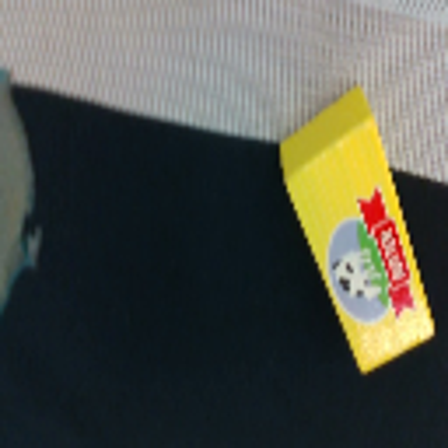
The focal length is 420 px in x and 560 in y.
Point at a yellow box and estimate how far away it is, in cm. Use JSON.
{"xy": [337, 180], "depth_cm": 15.6}
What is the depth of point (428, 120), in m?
0.160
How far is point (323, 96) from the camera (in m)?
0.155
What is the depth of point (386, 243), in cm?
16.6
